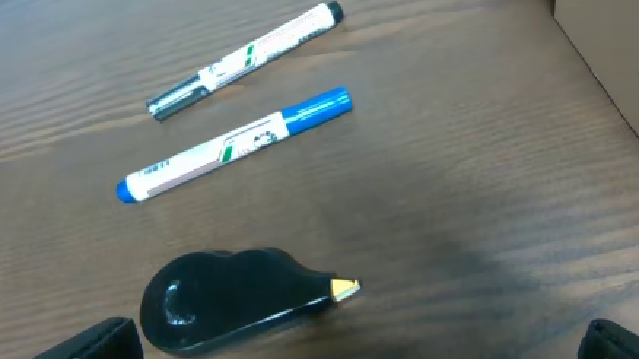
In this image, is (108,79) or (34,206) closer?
(34,206)

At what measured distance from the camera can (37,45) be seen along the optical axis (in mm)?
414

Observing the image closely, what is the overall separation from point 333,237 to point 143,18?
0.883 feet

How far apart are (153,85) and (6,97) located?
5.37 inches

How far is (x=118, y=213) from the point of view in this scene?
0.909 ft

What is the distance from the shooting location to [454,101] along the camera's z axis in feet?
0.82

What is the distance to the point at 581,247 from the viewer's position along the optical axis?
188mm

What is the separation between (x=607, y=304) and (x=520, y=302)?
0.106 ft

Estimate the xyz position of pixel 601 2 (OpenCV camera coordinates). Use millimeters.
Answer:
(126, -79, 201)

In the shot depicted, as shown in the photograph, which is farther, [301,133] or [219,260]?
[301,133]

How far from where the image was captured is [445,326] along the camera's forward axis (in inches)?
7.41

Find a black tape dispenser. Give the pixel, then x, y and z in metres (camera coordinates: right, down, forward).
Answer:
[228,301], at (-0.038, 0.052, 0.206)

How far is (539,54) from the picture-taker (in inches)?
9.88

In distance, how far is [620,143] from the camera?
208mm

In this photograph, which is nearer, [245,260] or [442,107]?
[245,260]

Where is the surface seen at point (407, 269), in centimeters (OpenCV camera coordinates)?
(3.9, 4.0, 20.7)

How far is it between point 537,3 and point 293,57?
0.15 metres

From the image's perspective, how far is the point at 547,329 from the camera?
6.91 inches
